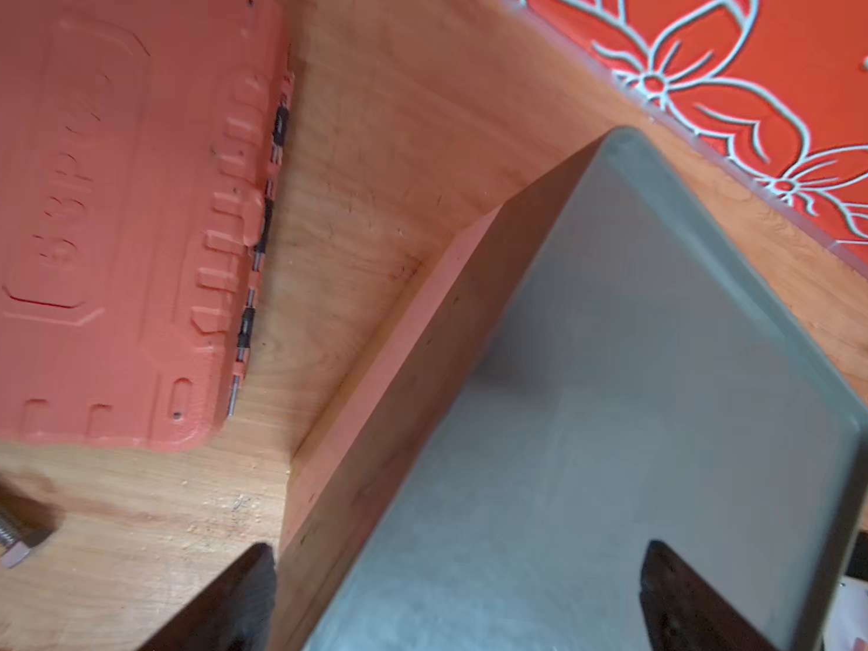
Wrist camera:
1. how far is the red case seen at (86, 147) in front of gripper along the direction its pointing
Tell me briefly.
About 6.4in, forward only.
2. wrist camera: gripper needs up or down to point at the red case seen at (86, 147)? Tell me briefly.
Needs to go up.
3. From the jaws, how far left or right is the red case seen at (86, 147)? Tell me briefly.
Around 7.6in to the left.
